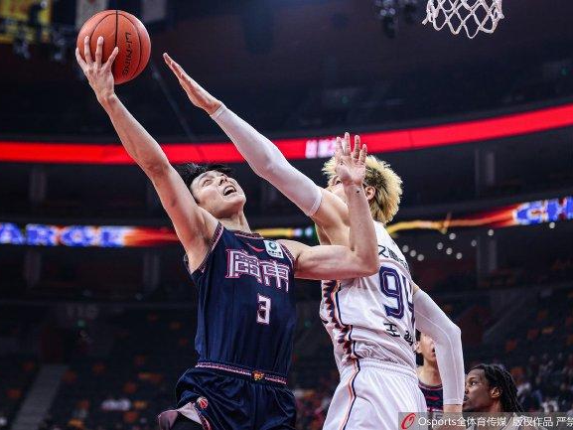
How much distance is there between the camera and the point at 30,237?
28180mm

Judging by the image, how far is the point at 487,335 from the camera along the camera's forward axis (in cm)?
2415

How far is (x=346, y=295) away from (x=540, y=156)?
77.7 ft

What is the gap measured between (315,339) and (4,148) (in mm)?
11478

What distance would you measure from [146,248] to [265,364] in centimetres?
2547

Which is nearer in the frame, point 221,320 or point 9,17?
point 221,320

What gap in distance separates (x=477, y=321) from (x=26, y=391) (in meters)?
13.4

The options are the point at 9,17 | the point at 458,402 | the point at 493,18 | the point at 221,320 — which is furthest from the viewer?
the point at 9,17

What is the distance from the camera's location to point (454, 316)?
2511 centimetres

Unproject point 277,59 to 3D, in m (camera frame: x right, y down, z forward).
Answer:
(-0.30, -5.21, 29.65)

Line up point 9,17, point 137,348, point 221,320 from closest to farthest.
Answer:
point 221,320
point 9,17
point 137,348

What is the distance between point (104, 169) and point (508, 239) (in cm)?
1323

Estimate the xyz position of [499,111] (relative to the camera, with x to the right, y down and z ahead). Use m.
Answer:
(5.88, -2.86, 24.60)

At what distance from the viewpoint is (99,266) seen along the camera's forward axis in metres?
31.1

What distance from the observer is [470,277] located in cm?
2545

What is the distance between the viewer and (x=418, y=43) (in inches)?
1103

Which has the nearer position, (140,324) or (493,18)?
(493,18)

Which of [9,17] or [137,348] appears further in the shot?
[137,348]

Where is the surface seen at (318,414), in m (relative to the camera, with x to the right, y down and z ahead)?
(0.72, 4.54, 20.18)

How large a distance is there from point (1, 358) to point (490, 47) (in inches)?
718

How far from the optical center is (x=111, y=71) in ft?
13.4

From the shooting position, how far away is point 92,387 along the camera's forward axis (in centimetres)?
2591

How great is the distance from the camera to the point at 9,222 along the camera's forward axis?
27986 mm
